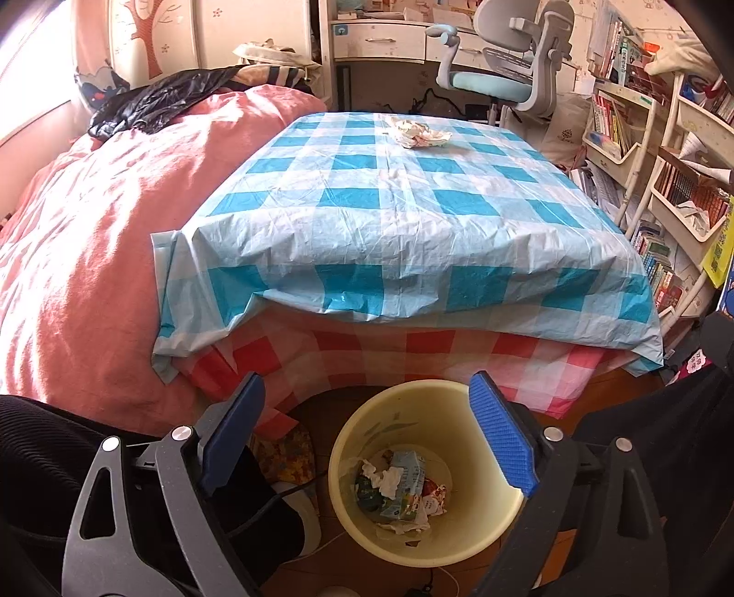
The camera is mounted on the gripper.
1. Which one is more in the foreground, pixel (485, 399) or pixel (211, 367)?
pixel (485, 399)
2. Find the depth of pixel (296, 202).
24.2 cm
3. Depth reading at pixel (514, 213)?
23.5 cm
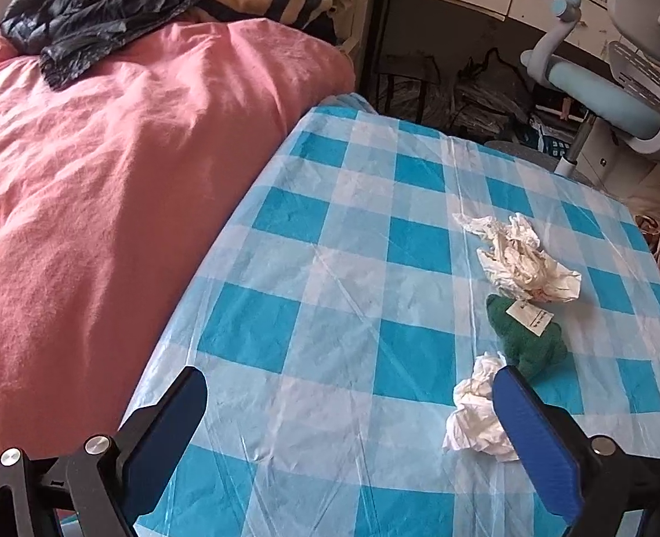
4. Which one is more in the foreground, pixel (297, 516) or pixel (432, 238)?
pixel (297, 516)
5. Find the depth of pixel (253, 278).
24.8 cm
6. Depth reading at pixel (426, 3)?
118.2 cm
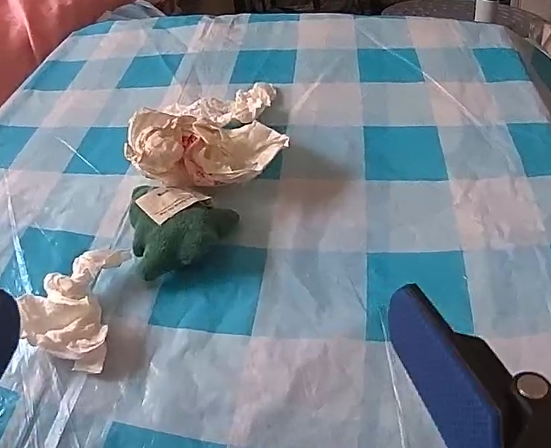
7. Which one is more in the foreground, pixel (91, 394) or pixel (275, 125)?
pixel (91, 394)
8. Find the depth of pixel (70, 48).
44.7 cm
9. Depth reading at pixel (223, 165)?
27.1 cm
